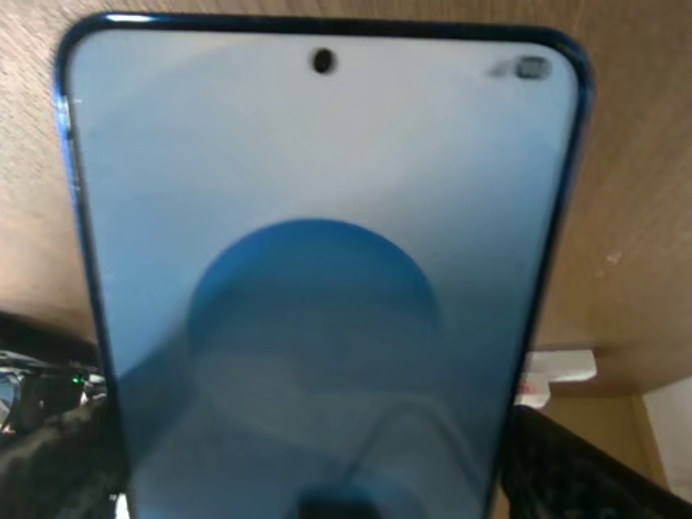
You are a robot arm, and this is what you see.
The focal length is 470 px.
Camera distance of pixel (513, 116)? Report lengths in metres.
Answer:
0.064
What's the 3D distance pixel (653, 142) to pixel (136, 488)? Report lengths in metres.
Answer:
0.221
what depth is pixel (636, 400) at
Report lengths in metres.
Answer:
0.874
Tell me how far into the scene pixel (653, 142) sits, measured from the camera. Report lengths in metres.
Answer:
0.198
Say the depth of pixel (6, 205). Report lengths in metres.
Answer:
0.230
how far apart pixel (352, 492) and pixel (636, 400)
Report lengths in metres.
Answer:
0.965
